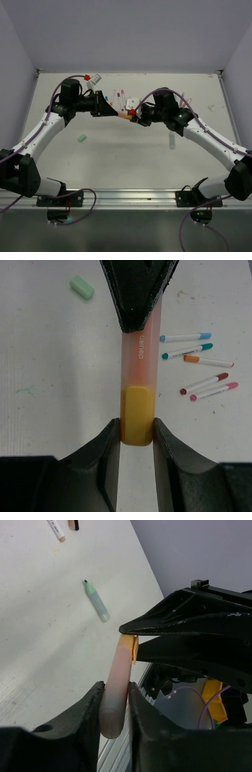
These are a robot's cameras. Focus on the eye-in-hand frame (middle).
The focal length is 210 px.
Which sits further from the lens, the slim white-barrelled markers at (201, 360) or the point at (109, 444)?

The slim white-barrelled markers at (201, 360)

Which is closer: the point at (155, 344), the point at (47, 371)?

The point at (155, 344)

Compute the norm of the vector from the slim white-barrelled markers at (201, 360) to the point at (51, 318).

29.4 cm

